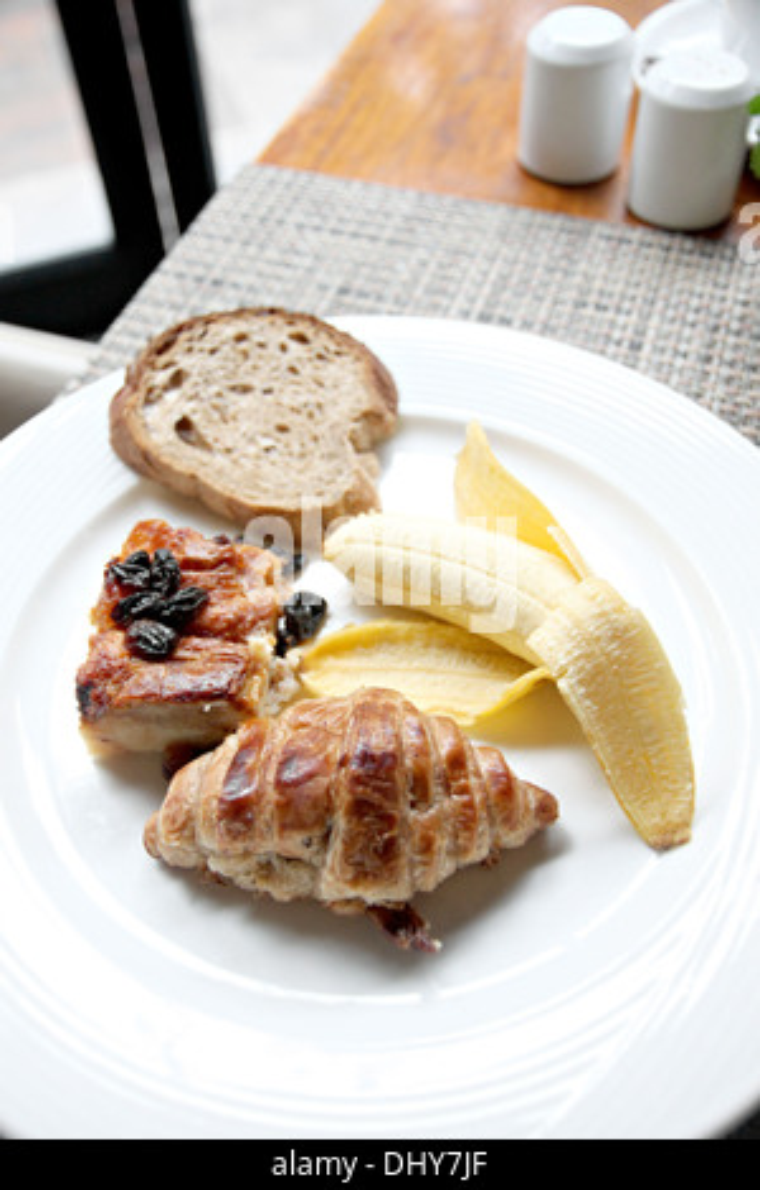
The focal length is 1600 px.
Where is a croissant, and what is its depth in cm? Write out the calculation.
Location: (348, 806)
Opposite edges: (150, 821), (556, 806)
Size in pixels = sqrt((556 - 150)**2 + (821 - 806)**2) = 406 px
Physical size ~ 11.0 cm
Distance = focal length * physical size / size in pixels = 1600 * 11.0 / 406 = 43.3 cm
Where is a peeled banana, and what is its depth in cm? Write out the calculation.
Location: (538, 629)
Opposite edges: (355, 517), (690, 776)
Size in pixels = sqrt((690 - 355)**2 + (776 - 517)**2) = 423 px
Physical size ~ 12.6 cm
Distance = focal length * physical size / size in pixels = 1600 * 12.6 / 423 = 47.7 cm
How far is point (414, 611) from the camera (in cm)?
51.2
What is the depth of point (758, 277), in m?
0.647
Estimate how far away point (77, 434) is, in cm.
55.7
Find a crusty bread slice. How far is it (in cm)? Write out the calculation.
Location: (259, 416)
Opposite edges: (115, 398), (391, 431)
Size in pixels = sqrt((391 - 115)**2 + (431 - 398)**2) = 278 px
Physical size ~ 9.8 cm
Distance = focal length * physical size / size in pixels = 1600 * 9.8 / 278 = 56.4 cm
